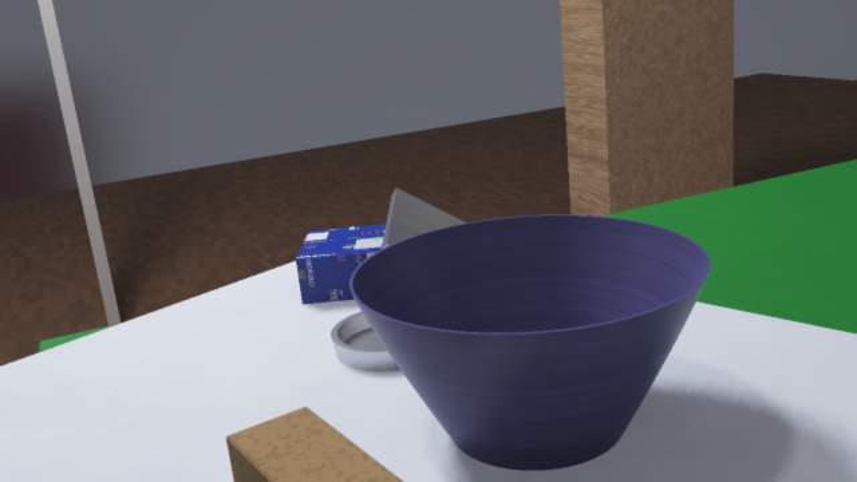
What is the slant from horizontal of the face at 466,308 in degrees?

64

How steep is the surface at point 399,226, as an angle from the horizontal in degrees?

33

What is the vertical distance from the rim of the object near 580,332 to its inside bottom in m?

0.08

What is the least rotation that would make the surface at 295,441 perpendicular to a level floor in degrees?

90

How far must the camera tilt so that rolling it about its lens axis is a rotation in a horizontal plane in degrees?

73

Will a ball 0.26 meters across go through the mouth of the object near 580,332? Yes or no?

no

